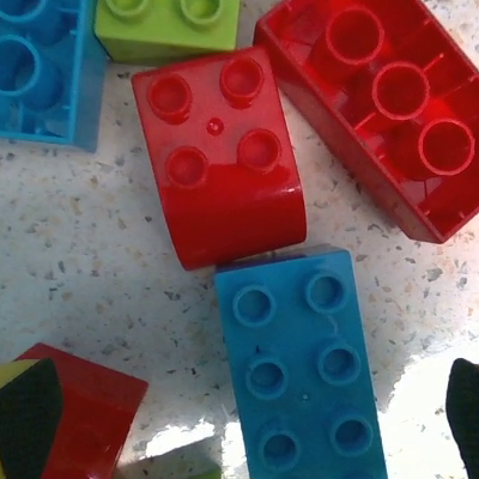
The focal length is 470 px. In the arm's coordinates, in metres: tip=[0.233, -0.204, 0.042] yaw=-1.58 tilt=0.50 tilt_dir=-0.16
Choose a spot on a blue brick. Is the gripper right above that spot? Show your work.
Blue brick: pixel (291, 322)
Going straight down, the gripper lands at: (250, 371)
Offset right in the picture ≈ 0.010 m
Offset up in the picture ≈ 0.010 m
Picture right, in the arm's axes = (cos(yaw), sin(yaw)) = (cos(-1.58), sin(-1.58)) = (-0.009, -1.000)
Picture up, in the arm's axes = (-sin(yaw), cos(yaw)) = (1.000, -0.009)
Move = offset right × picture right + offset up × picture up = 0.010 × (-0.009, -1.000) + 0.010 × (1.000, -0.009) = (0.010, -0.010) m
New position = tip + move = (0.233, -0.204) + (0.010, -0.010) = (0.243, -0.214) m
Length of the move = √(0.010² + (-0.010)²) = 0.014 m
Lined up (within 0.02 m)? 0.014 < 0.02, so yes
